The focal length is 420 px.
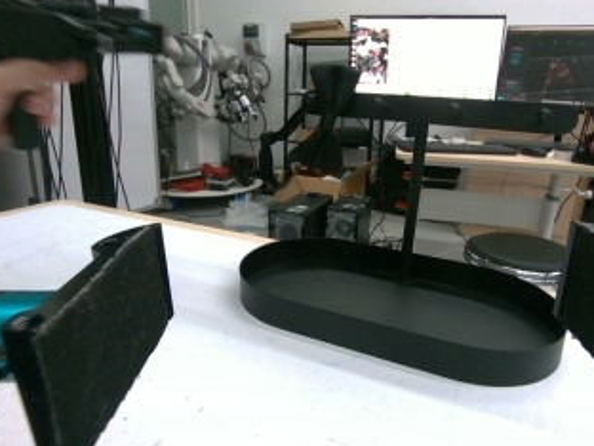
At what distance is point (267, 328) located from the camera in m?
0.355

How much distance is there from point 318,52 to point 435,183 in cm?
146.3

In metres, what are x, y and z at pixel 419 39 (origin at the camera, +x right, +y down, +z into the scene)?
(0.493, -0.737, 1.627)

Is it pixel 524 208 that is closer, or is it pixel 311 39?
pixel 524 208

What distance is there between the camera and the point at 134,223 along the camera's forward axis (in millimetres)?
619

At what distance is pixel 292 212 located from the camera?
1696 mm

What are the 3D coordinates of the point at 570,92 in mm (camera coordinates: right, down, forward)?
(1063, -508, 1546)

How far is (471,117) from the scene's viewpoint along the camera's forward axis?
1.134 ft

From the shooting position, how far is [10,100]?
29.0cm

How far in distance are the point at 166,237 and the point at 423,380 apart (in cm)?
39.5

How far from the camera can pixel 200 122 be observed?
3.118 metres

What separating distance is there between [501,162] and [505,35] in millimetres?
592

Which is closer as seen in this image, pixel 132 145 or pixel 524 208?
pixel 524 208

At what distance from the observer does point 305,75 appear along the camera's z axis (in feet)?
10.977

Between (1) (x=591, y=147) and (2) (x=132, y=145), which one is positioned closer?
(1) (x=591, y=147)

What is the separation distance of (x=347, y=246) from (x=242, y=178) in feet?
9.212

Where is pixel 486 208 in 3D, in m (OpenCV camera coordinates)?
(0.876, -0.066, 1.868)

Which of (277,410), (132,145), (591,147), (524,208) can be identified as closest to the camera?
(277,410)

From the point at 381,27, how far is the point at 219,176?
5.635 ft

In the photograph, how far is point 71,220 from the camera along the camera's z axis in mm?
633

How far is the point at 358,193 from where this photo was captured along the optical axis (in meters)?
2.927

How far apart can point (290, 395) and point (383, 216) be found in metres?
2.660

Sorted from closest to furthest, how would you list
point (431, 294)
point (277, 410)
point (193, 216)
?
point (277, 410) → point (431, 294) → point (193, 216)
